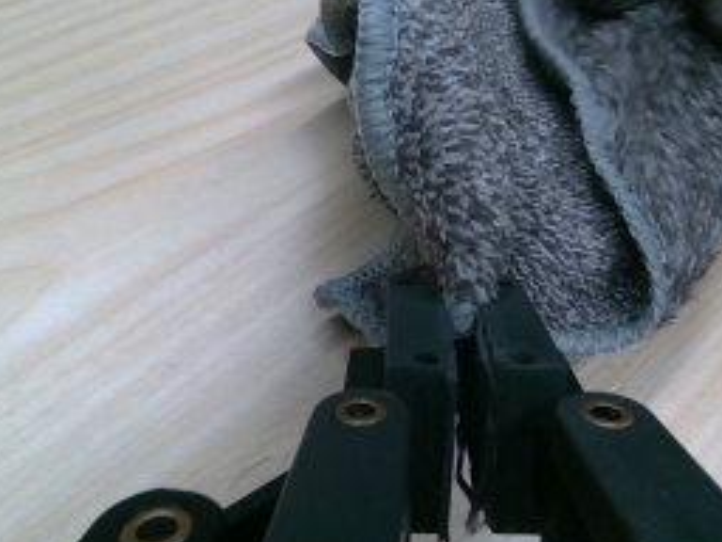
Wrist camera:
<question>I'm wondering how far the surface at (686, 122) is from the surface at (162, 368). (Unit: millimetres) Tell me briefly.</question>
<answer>roughly 118 mm</answer>
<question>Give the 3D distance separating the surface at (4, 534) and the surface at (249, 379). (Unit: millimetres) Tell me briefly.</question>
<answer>That's roughly 48 mm.</answer>
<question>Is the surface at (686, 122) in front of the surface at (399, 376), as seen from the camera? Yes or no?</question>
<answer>No</answer>
